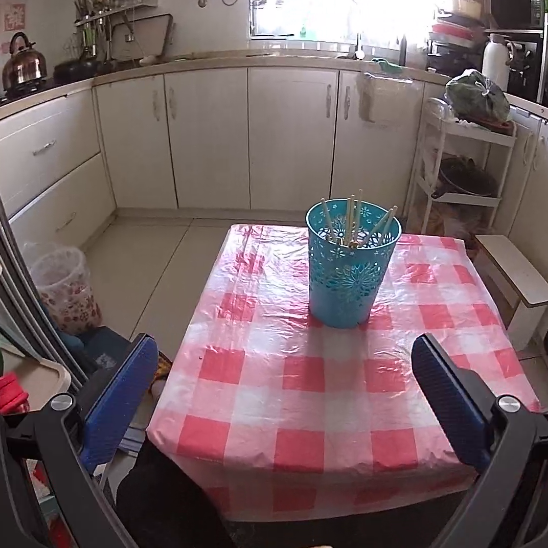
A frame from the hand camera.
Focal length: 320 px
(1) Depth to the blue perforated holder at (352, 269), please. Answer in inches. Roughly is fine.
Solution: ~15in
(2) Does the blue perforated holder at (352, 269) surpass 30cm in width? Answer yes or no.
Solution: No
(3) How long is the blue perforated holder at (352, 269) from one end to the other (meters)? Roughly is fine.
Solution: ~0.20m
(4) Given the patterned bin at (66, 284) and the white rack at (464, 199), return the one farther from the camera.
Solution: The white rack
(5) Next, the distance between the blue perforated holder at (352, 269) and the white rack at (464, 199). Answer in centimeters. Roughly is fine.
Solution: ~101cm
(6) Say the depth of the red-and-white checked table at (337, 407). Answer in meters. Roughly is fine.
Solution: ~0.35m
